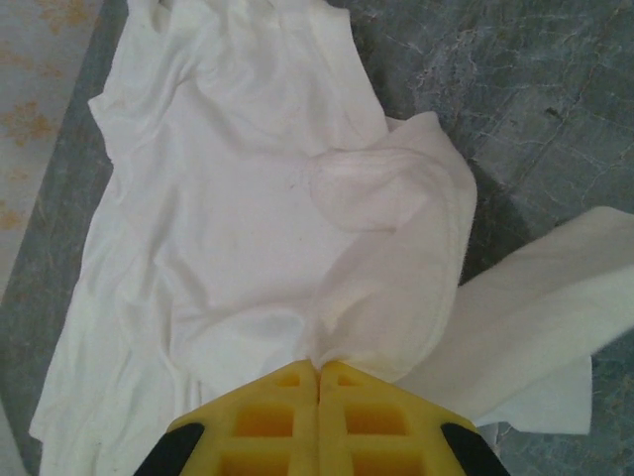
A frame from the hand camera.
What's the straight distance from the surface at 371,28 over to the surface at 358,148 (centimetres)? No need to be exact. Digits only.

8

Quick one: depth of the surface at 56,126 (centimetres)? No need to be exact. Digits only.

48

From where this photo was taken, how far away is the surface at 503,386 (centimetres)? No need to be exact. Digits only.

17

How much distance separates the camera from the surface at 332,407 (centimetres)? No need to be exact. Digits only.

7

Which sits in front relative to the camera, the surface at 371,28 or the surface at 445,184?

surface at 445,184

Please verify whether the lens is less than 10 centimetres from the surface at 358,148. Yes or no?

No.

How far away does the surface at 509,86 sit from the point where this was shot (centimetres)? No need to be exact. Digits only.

21

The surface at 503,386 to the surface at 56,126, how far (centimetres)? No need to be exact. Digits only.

56

